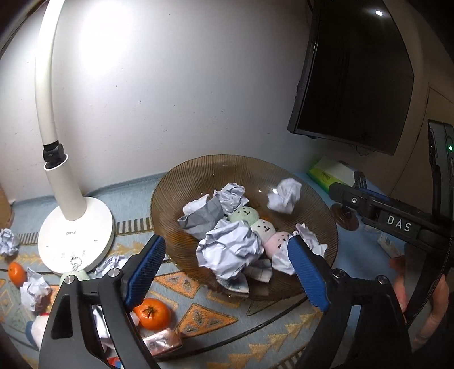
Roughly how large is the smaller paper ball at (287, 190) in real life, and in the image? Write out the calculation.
Real span ≈ 6.1 cm
Edge pixels: (275, 211), (294, 178)
Apparent span = √((294 − 275)² + (211 − 178)²) = 38 px
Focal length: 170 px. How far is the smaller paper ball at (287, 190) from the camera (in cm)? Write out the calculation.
Distance from the camera = focal length × real span / apparent span = 170 × 6.1 / 38 = 27.3 cm
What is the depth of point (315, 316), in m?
0.17
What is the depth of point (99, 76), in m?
0.17
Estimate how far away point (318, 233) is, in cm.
23.7
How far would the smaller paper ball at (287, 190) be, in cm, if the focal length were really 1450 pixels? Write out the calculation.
Distance from the camera = focal length × real span / apparent span = 1450 × 6.1 / 38 = 232.8 cm
